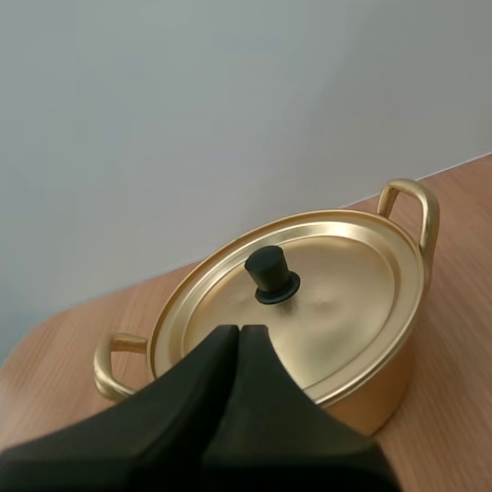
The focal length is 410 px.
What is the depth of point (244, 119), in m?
0.38
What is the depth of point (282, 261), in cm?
22.6
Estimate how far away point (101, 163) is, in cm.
39.4
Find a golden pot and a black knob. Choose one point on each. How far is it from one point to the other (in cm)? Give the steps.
Golden pot: at (391, 392), depth ≈ 21.2 cm
Black knob: at (271, 272), depth ≈ 22.5 cm
Offset across the image ≈ 8.7 cm
Depth offset = 22.5 - 21.2 = 1.3 cm
Total distance = sqrt(offset across the image^2 + depth offset^2) = sqrt(8.7^2 + 1.3^2) = 8.8 cm
